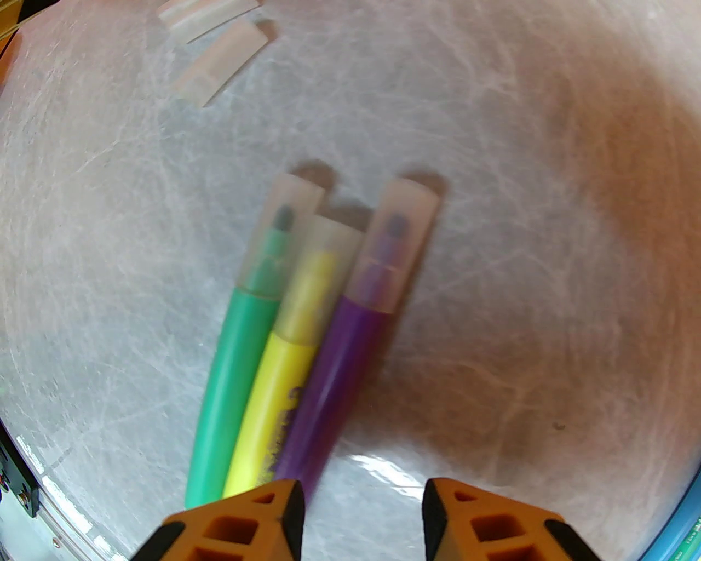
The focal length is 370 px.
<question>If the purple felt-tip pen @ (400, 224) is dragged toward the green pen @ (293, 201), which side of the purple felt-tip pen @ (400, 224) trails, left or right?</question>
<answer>right</answer>
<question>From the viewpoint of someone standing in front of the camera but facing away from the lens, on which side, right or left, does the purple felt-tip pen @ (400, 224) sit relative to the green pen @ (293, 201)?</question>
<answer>right</answer>
